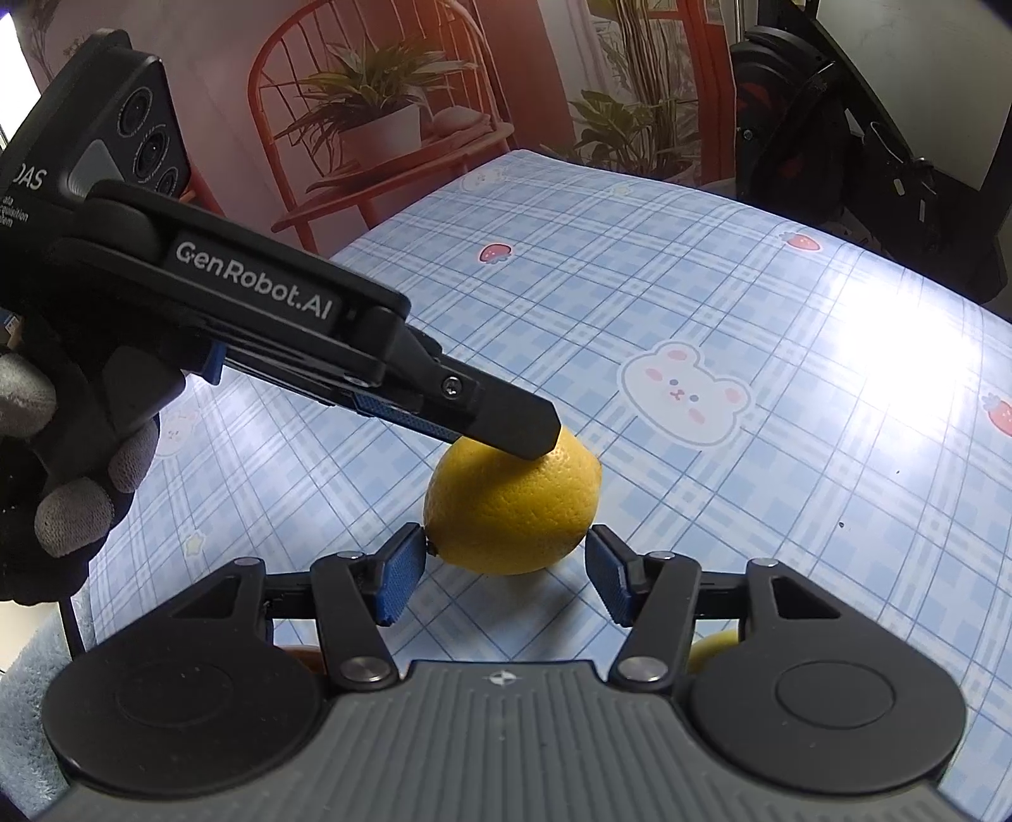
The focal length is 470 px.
**Question:** the lemon near (514,509) how wide
A. 50 millimetres
B. 157 millimetres
C. 107 millimetres
D. 73 millimetres
**Answer:** A

